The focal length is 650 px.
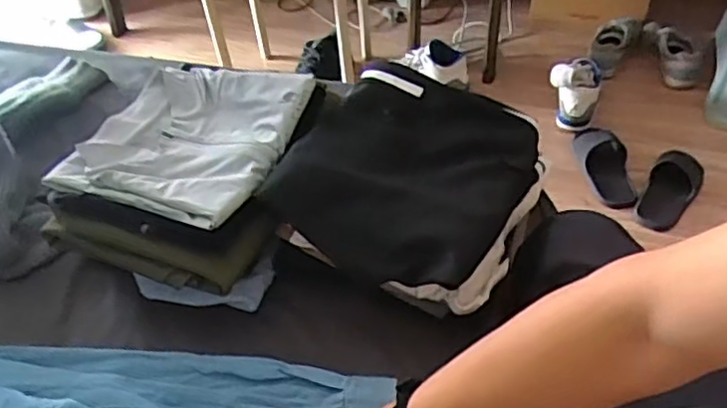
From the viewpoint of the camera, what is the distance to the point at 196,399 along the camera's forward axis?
68.5 cm

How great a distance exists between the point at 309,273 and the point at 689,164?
105.2 centimetres

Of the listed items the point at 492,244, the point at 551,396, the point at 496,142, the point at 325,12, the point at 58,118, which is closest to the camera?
the point at 551,396

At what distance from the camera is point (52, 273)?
0.832 metres

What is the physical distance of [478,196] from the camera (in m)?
0.724

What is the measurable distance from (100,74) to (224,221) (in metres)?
0.601

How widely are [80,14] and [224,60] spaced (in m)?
1.074

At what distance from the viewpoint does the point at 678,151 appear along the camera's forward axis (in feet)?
4.994

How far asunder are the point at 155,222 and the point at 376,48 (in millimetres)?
1504

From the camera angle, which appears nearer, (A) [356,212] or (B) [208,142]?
(A) [356,212]

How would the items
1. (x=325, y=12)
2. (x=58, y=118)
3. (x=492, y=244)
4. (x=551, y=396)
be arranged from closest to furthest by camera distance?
(x=551, y=396) → (x=492, y=244) → (x=58, y=118) → (x=325, y=12)

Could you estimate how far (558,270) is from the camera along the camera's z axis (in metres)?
0.670

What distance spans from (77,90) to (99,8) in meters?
1.392

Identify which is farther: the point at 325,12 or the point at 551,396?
the point at 325,12

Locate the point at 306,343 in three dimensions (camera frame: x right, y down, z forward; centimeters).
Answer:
(-6.3, 15.4, 72.1)

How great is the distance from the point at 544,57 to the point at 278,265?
1449 millimetres

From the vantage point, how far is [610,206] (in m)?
1.435

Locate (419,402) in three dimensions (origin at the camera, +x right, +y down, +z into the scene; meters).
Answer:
(0.043, 0.153, 0.503)

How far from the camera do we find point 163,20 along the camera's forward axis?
8.044ft

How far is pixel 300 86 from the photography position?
81.8 cm

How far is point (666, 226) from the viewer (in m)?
1.381

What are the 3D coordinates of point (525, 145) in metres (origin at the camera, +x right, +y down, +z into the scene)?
(0.189, -0.068, 0.763)

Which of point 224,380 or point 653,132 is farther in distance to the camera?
point 653,132
